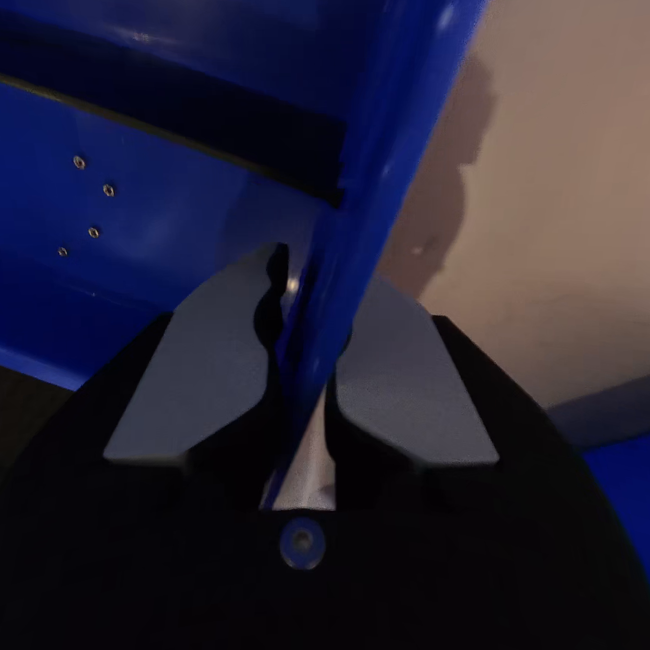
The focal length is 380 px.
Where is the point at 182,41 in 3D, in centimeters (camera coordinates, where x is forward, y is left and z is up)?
(12.4, 5.3, 10.5)

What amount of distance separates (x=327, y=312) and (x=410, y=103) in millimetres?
39

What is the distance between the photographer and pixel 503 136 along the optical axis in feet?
0.438

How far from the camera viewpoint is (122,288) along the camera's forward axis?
20.3 centimetres

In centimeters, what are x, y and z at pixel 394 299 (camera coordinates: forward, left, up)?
(10.0, -1.8, 0.8)

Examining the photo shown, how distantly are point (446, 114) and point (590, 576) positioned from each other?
0.134 meters

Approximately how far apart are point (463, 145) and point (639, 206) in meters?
0.068

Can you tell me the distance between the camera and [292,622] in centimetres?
4.6

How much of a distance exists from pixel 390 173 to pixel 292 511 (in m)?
0.051

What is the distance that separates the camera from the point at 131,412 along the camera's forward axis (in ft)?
0.228

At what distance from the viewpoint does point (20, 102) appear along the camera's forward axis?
0.147 metres

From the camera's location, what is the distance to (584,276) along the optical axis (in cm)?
16.2

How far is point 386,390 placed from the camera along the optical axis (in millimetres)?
77

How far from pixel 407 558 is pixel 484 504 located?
17mm

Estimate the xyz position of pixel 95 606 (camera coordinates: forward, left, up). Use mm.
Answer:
(46, 26, -31)

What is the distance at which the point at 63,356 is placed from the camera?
185 mm

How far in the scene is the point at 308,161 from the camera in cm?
10.1
